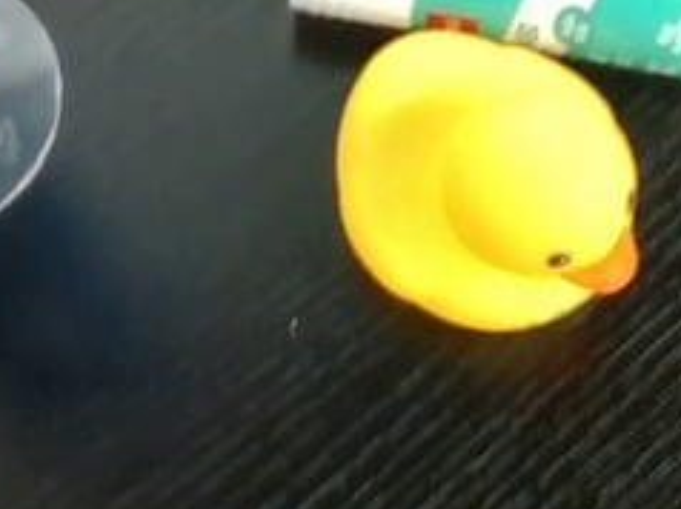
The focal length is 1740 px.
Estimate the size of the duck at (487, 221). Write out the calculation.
Actual span ≈ 4.8 cm
Edges: (482, 39), (491, 331)
Span in the image = √((491 - 482)² + (331 - 39)²) = 292 px
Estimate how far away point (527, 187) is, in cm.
25.5
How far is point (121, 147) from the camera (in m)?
0.301
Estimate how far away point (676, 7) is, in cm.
29.3
